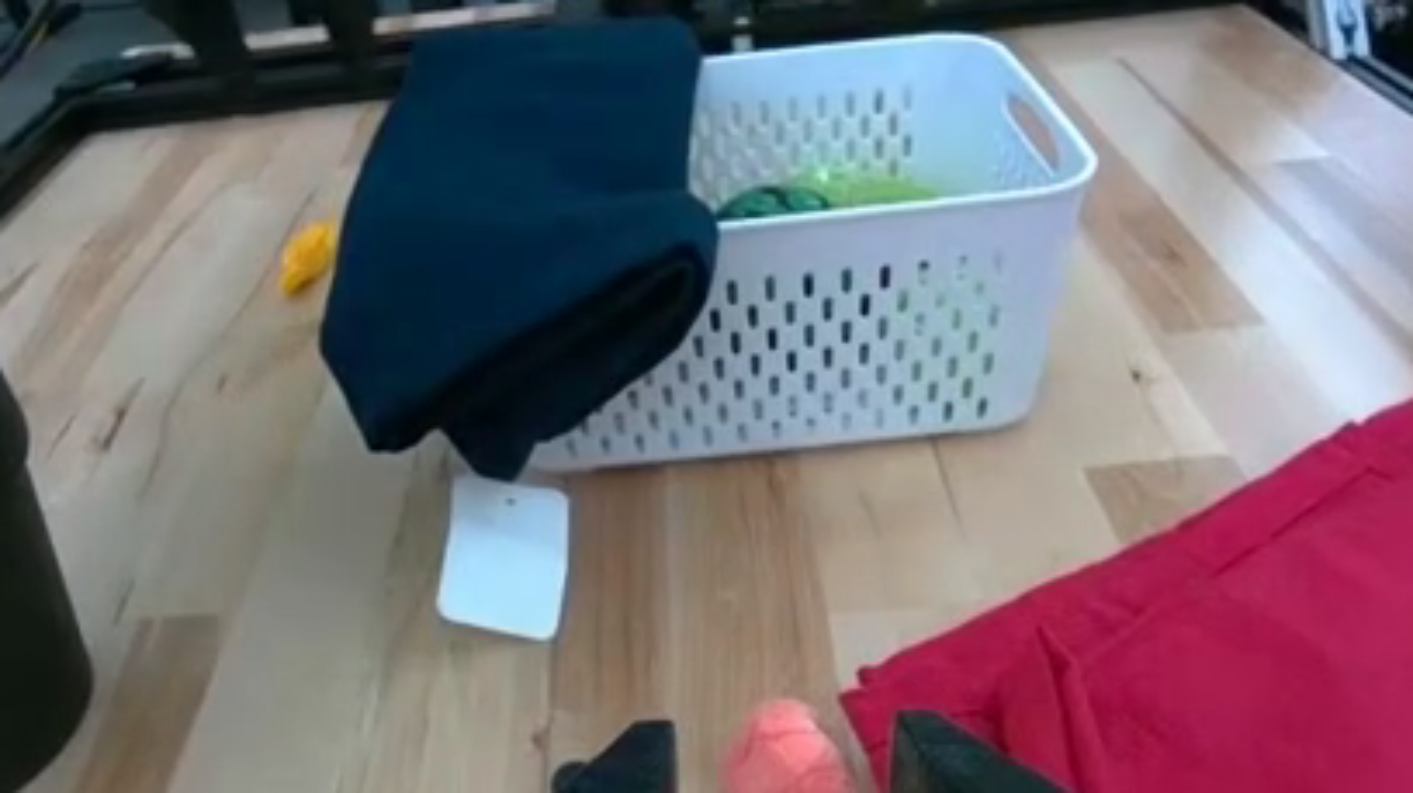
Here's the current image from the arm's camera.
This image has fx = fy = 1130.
Operator: The small white tag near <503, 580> is where the red cloth near <1397, 680> has to end up. Which way does it move, left or right?
Robot: Left.
Operator: Is the small white tag narrow enough to go between the gripper's fingers at their full opening of 72 mm? (yes/no)
Robot: Yes.
